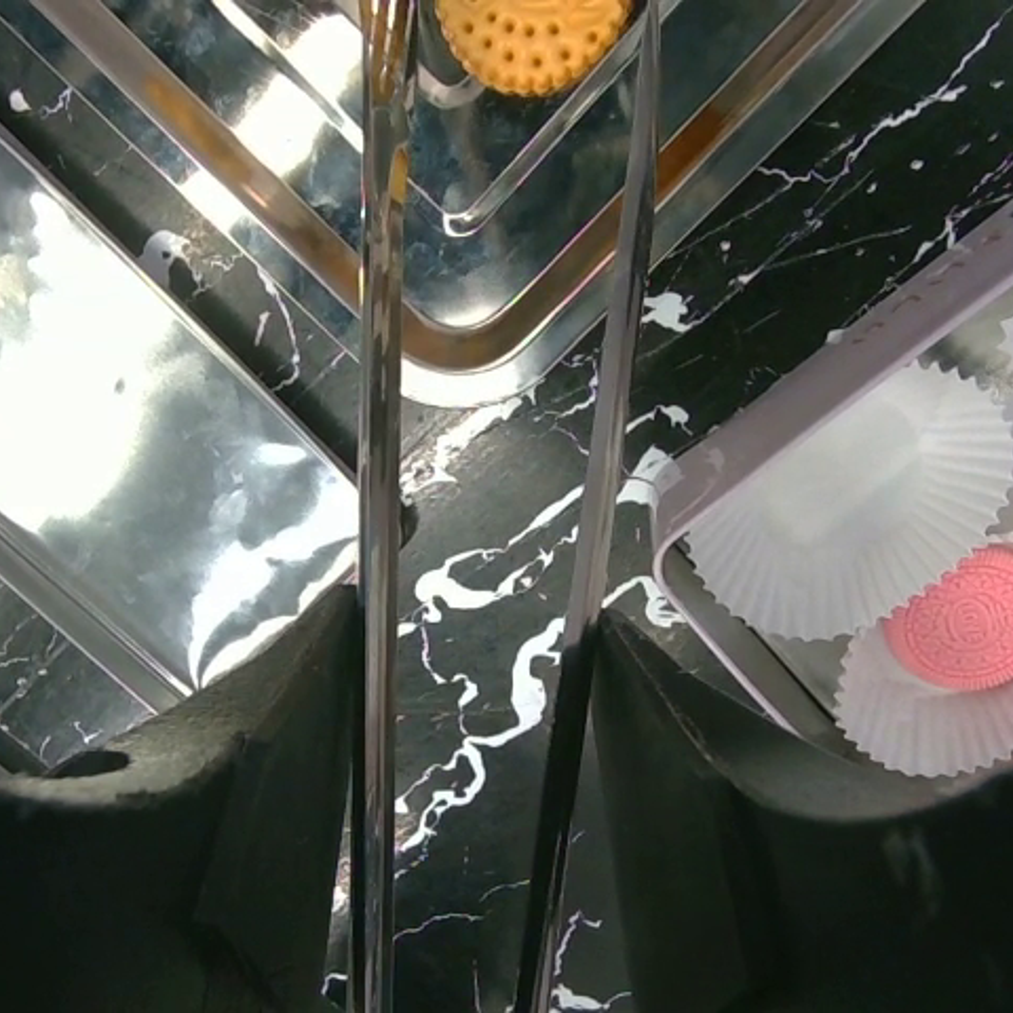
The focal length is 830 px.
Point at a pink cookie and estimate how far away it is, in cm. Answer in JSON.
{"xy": [969, 634], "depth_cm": 23.5}
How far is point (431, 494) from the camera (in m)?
0.26
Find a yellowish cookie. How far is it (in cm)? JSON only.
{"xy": [528, 47], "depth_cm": 19.7}
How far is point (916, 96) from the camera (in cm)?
20.0
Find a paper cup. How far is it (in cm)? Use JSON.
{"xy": [870, 507], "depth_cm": 20.7}
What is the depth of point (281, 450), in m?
0.26
